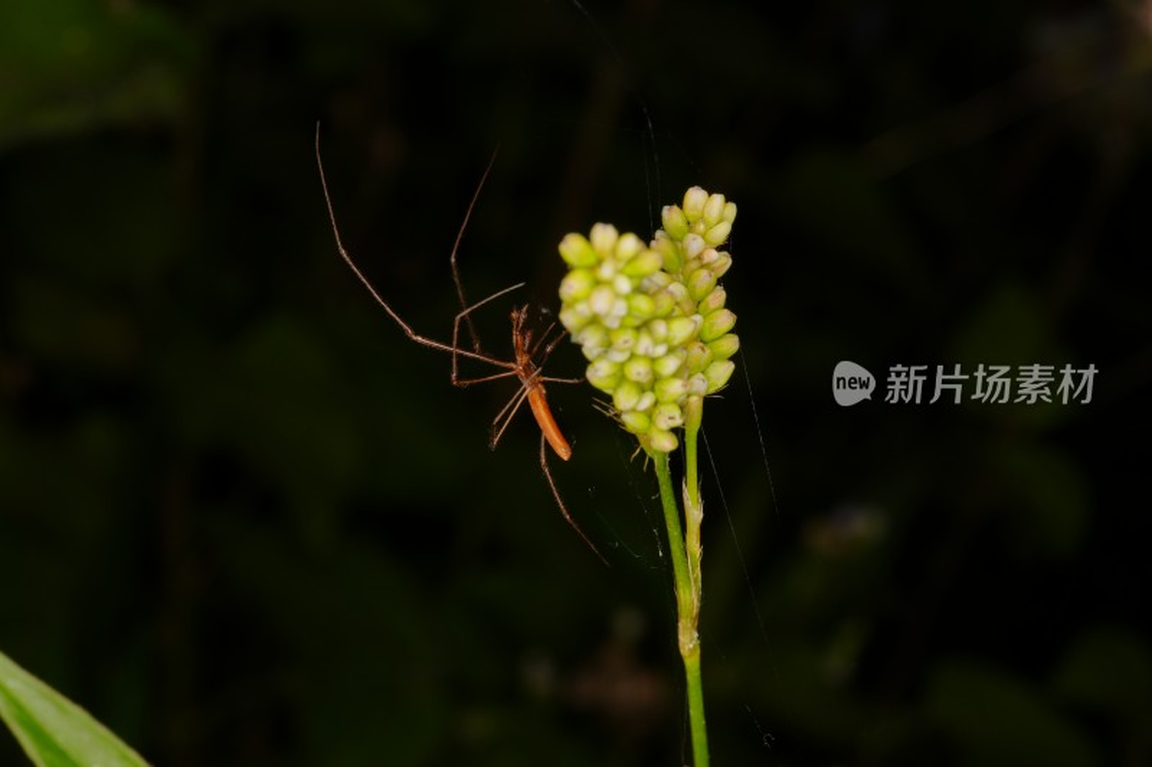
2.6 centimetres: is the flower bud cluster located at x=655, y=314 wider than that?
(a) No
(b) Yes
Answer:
(a) No
